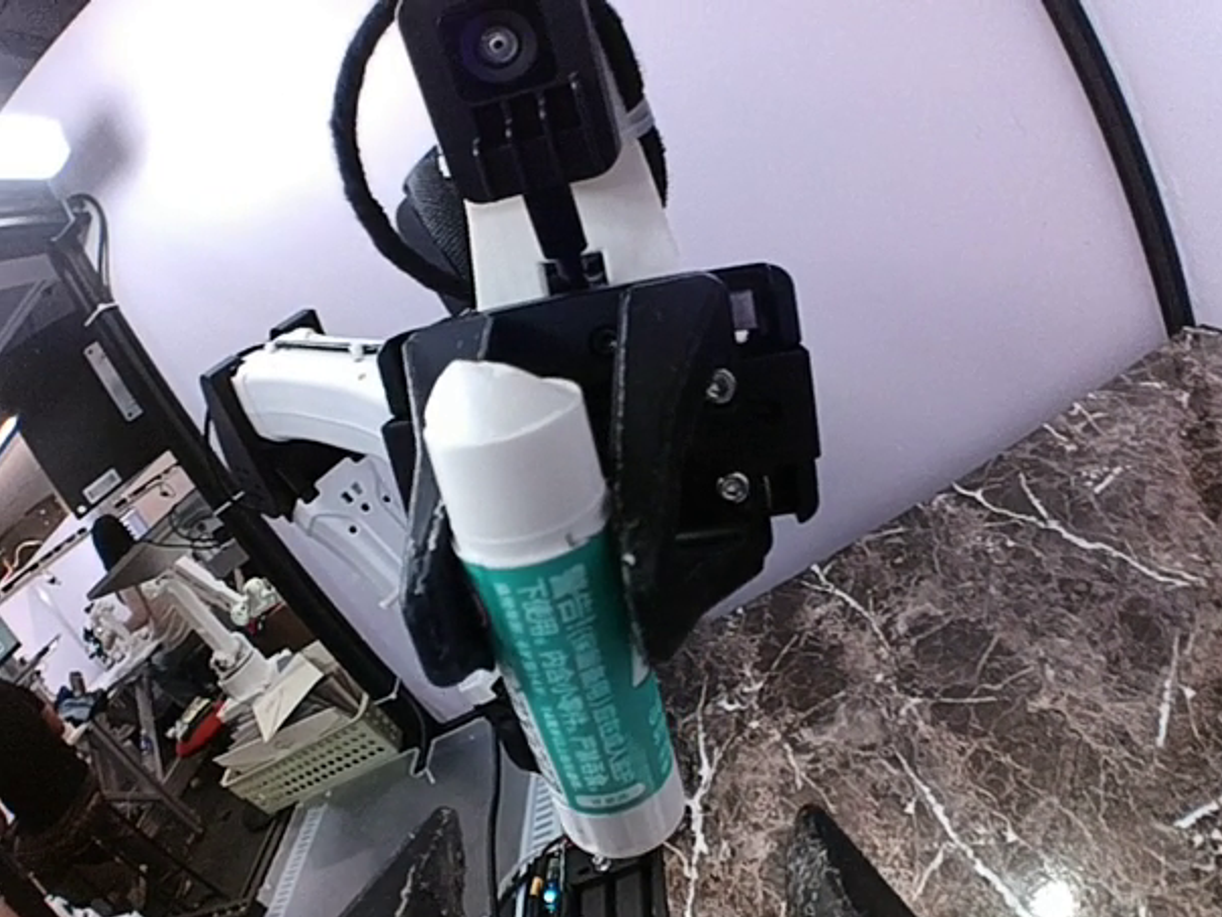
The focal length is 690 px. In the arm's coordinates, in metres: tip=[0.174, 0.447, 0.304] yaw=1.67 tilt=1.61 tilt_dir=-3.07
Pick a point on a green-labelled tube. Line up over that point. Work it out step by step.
Green-labelled tube: at (561, 628)
Where the gripper would land: below the picture
Gap right in the picture ~ 0.009 m
Gap up in the picture ~ 0.009 m
Picture right, in the arm's axes = (cos(yaw), sin(yaw)) = (cos(1.67), sin(1.67)) = (-0.099, 0.995)
Picture up, in the arm's axes = (-sin(yaw), cos(yaw)) = (-0.995, -0.099)
Move = gap right * picture right + gap up * picture up = 0.009 * (-0.099, 0.995) + 0.009 * (-0.995, -0.099) = (-0.010, 0.008) m
Target = tip + move = (0.174, 0.447) + (-0.010, 0.008) = (0.164, 0.455) m
Length of the move = sqrt((-0.010)**2 + 0.008**2) = 0.013 m
Lined up before the move (within 0.02 m)? 0.013 < 0.02, so yes
